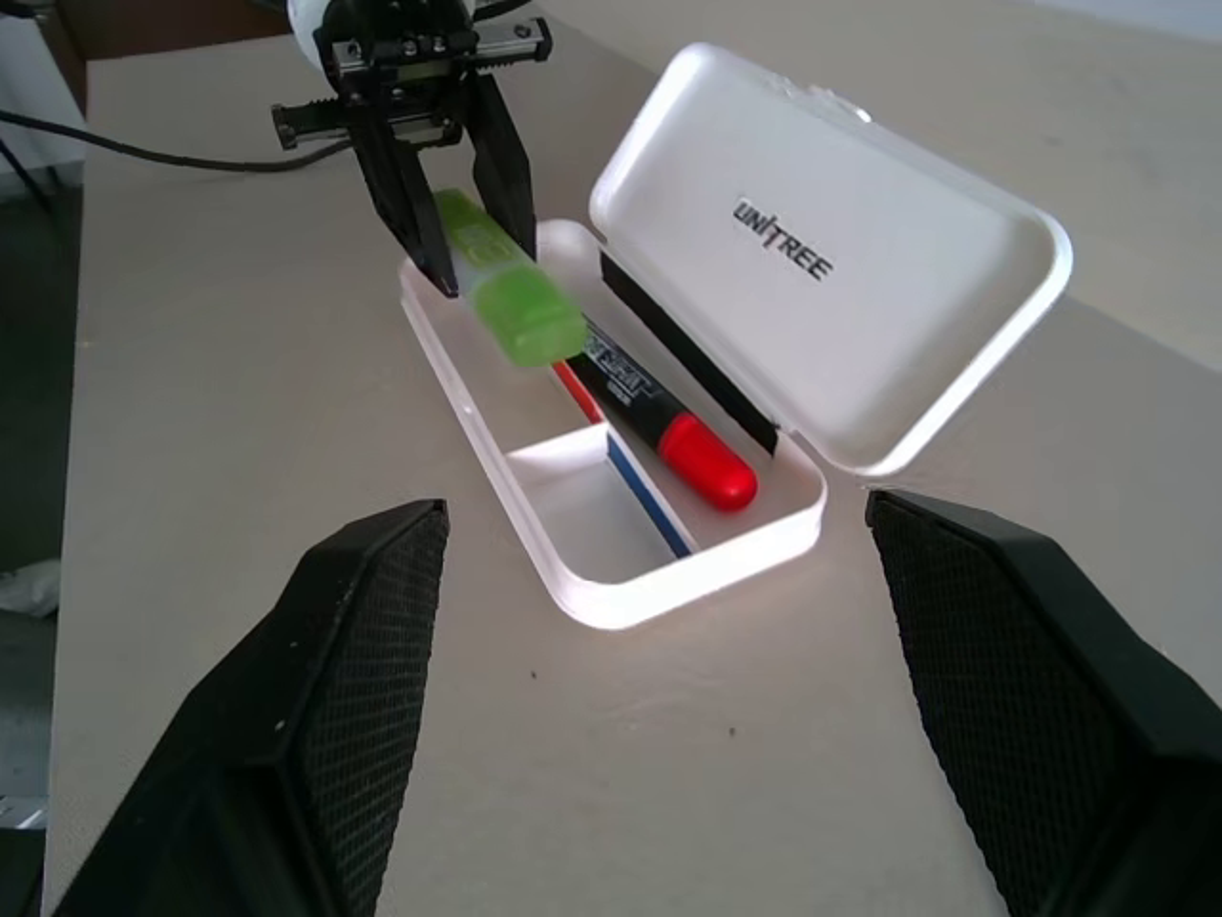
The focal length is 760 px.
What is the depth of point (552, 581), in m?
0.21
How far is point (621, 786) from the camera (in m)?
0.18
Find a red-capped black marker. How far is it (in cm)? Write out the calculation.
Position in the image: (676, 434)
Edges: (645, 438), (679, 402)
Size in the image = sqrt((679 - 645)^2 + (438 - 402)^2) = 50 px
True size ≈ 1.6 cm
Depth = focal length * true size / size in the image = 760 * 1.6 / 50 = 24.3 cm
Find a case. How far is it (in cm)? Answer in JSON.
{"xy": [854, 277], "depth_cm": 23.6}
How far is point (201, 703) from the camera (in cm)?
6.1
